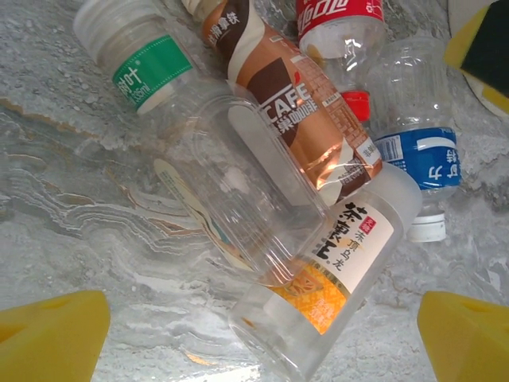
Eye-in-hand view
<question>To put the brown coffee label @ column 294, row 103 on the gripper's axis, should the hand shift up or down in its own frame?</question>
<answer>To aim directly at the brown coffee label @ column 294, row 103, the end effector must shift, in its own frame, up.</answer>
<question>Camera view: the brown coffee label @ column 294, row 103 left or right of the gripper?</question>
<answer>Relative to the gripper, the brown coffee label @ column 294, row 103 is on the right.</answer>
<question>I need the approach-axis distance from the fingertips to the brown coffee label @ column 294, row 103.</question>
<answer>In the gripper's forward direction, the gap from the tips to the brown coffee label @ column 294, row 103 measures 11.1 centimetres.</answer>
